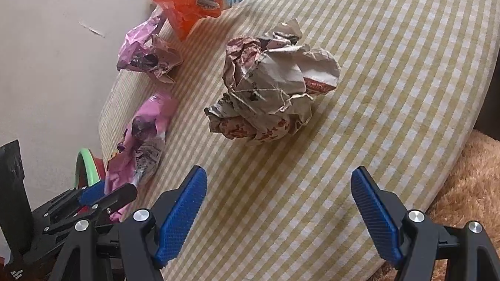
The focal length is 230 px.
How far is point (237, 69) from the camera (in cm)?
13.1
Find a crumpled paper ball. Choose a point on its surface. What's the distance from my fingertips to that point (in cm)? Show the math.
Where the fingertips would meet: pixel (280, 174), depth ≈ 12.9 cm
Crumpled paper ball: pixel (271, 88), depth ≈ 12.2 cm
Forward = object depth - fingertip depth = 12.2 - 12.9 = -0.7 cm
Right of the fingertips ≈ -0.5 cm
Down from the fingertips ≈ -4.9 cm
Total distance = √(forward² + right² + down²) = √((-0.7)² + (-0.5)² + (-4.9)²) = 5.0 cm
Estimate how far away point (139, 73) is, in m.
0.333
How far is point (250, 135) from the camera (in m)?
0.139
